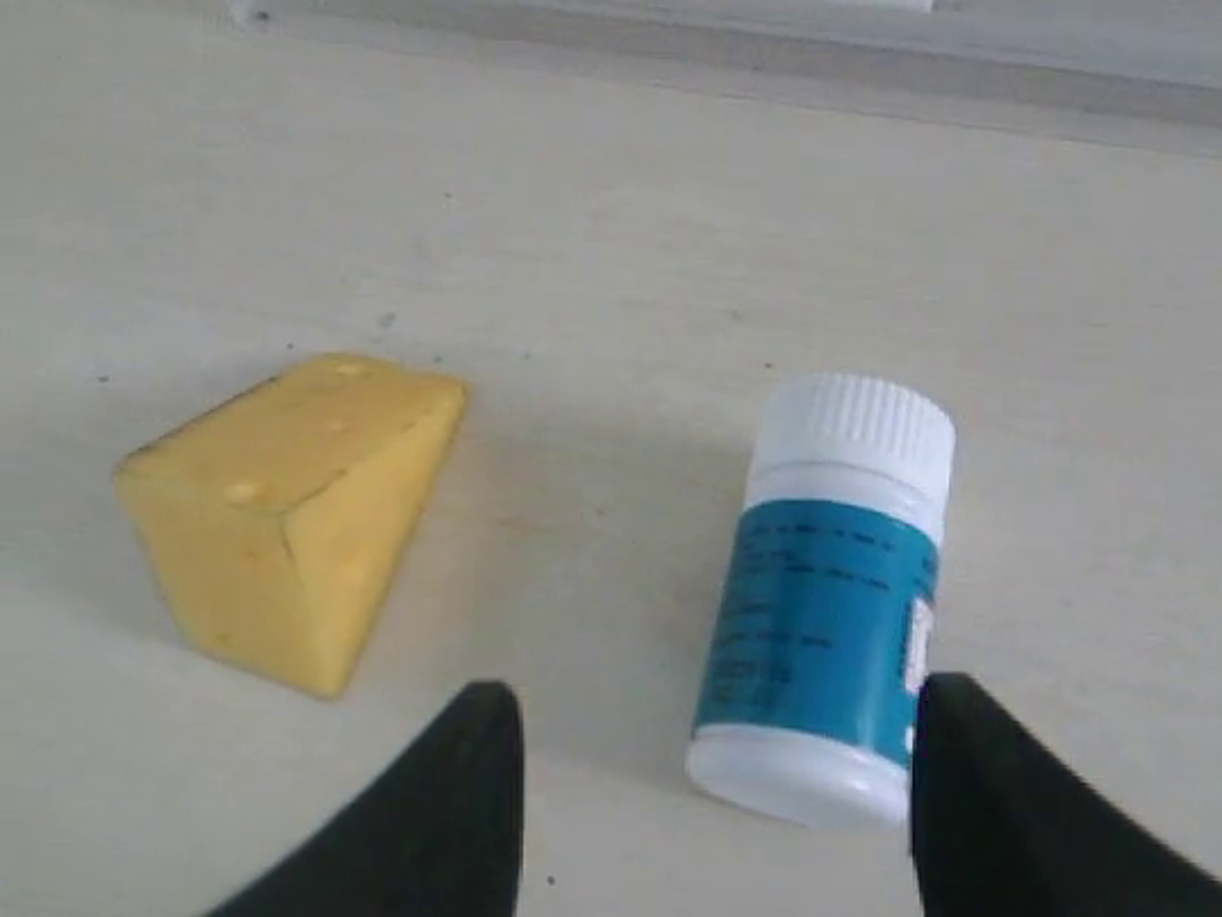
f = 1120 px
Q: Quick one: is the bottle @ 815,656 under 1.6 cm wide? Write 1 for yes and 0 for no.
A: 0
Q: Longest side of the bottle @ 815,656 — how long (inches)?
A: around 2.9 in
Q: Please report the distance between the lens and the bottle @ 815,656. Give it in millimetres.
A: Its depth is about 170 mm.
